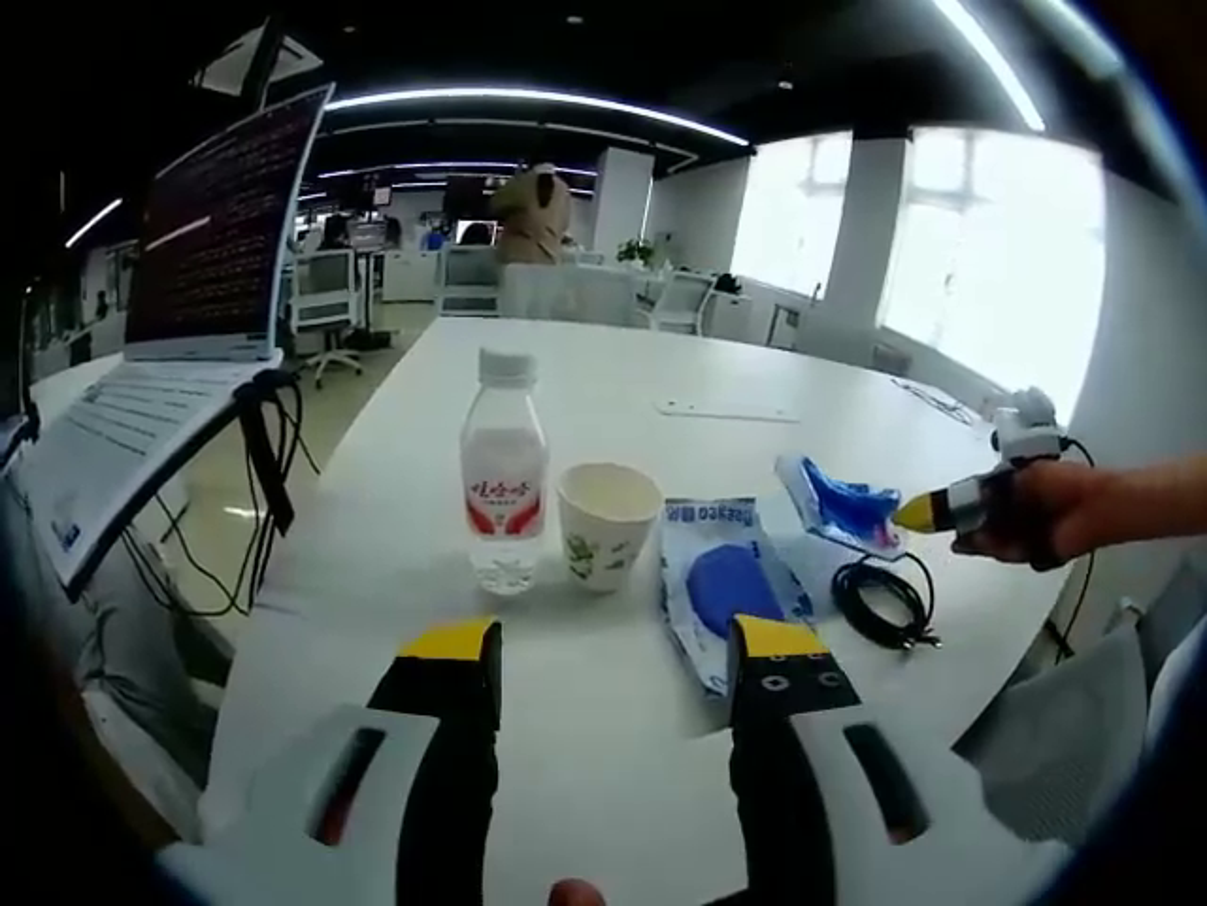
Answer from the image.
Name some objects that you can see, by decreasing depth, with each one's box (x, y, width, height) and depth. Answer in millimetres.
- green potted plant: [617, 238, 37, 30]; 3435 mm
- office chair: [637, 272, 80, 64]; 2657 mm
- office chair: [436, 245, 64, 72]; 2403 mm
- office chair: [290, 249, 72, 140]; 2069 mm
- office chair: [558, 264, 79, 63]; 1229 mm
- office chair: [498, 262, 77, 57]; 1152 mm
- blue and white packet: [660, 498, 153, 197]; 353 mm
- coiled black cable: [832, 553, 109, 98]; 319 mm
- blue and white packet: [775, 455, 130, 106]; 297 mm
- white paper cup: [558, 462, 106, 131]; 293 mm
- clear plastic water bottle: [460, 347, 87, 249]; 215 mm

